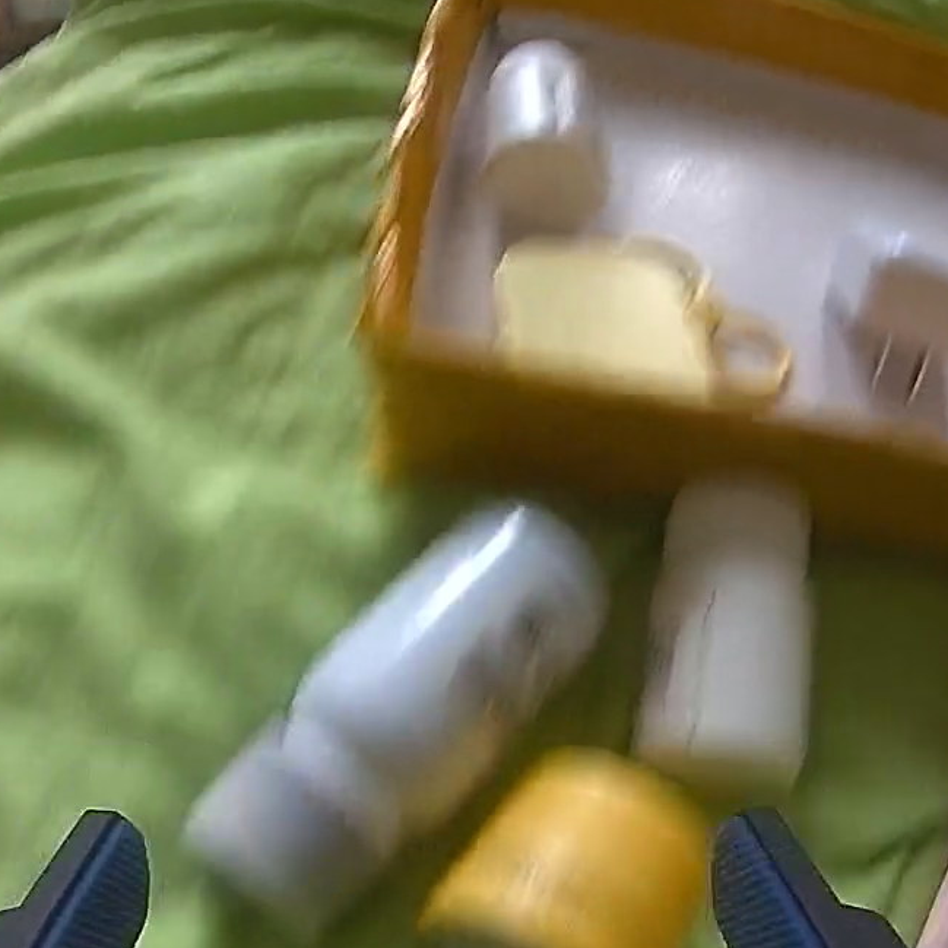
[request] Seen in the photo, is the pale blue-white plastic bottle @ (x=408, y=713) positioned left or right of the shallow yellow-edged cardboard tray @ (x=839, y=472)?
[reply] left
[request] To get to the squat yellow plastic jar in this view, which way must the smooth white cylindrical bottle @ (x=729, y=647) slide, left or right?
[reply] left
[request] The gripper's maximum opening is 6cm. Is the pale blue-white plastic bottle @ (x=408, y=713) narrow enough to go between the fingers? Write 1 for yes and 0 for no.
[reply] 1
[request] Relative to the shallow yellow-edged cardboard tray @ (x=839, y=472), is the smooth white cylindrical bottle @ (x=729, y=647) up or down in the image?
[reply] down
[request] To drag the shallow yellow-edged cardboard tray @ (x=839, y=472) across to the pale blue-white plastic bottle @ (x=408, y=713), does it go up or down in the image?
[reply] down
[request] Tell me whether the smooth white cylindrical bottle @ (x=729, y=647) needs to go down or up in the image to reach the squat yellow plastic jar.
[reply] down
